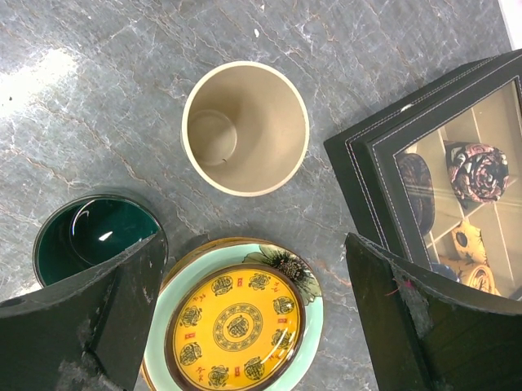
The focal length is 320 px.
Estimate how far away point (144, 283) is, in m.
0.121
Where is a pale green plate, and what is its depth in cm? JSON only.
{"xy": [314, 313], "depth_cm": 36.1}
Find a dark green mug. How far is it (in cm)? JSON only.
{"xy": [94, 239], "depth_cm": 29.3}
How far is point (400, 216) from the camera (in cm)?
33.0
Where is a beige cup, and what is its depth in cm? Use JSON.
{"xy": [245, 125], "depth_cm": 31.1}
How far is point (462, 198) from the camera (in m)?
0.374
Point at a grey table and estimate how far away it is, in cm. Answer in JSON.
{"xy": [99, 98], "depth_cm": 28.7}
